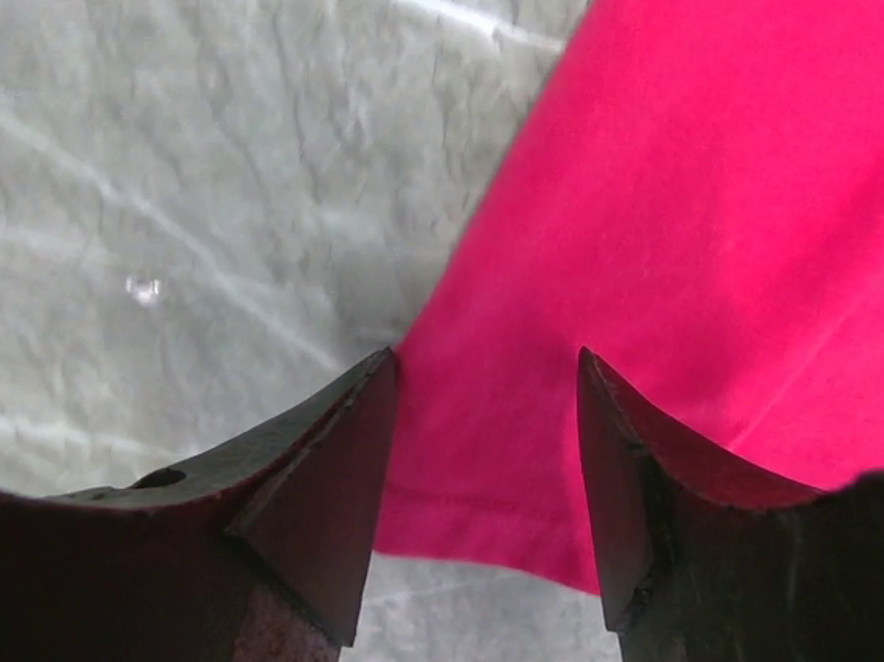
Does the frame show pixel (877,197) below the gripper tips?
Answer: No
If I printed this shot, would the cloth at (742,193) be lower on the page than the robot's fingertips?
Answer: No
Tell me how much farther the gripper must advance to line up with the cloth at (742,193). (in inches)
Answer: 1.2 inches
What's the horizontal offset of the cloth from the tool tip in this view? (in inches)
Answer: Right: 2.4 inches
